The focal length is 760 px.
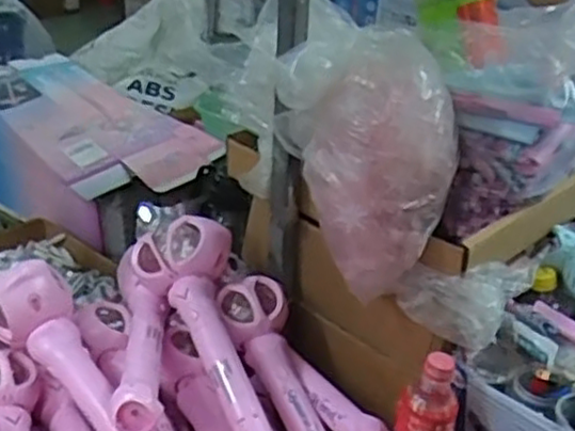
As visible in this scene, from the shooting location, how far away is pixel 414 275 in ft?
2.582

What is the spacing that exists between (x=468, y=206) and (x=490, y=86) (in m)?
0.133

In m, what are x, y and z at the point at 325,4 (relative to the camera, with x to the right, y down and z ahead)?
(0.041, -0.225, 0.809)

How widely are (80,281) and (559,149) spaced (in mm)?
672

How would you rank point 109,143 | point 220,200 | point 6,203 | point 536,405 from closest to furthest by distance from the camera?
point 536,405, point 220,200, point 109,143, point 6,203

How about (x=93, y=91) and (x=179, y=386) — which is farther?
(x=93, y=91)

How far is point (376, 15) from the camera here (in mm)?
1513

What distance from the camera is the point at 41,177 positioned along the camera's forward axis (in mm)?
1238

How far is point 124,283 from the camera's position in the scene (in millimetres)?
935

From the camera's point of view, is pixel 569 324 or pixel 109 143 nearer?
pixel 569 324

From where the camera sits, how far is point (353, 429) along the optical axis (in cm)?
81.1

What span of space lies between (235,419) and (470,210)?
0.335m

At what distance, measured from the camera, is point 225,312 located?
0.862 meters

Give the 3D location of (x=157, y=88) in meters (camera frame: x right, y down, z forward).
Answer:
(-0.324, -0.318, 1.893)

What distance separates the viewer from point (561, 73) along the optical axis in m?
0.726

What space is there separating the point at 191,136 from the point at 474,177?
0.566 m

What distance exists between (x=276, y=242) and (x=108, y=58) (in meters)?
1.143

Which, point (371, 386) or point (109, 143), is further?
point (109, 143)

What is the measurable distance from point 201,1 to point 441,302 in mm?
1322

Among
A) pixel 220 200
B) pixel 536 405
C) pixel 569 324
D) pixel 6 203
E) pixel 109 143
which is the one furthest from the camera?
pixel 6 203

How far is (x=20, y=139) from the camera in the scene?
1.244 meters

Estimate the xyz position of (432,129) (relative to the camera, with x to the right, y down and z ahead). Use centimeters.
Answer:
(13.8, -8.1, 71.6)

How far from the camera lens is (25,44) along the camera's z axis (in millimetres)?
2307
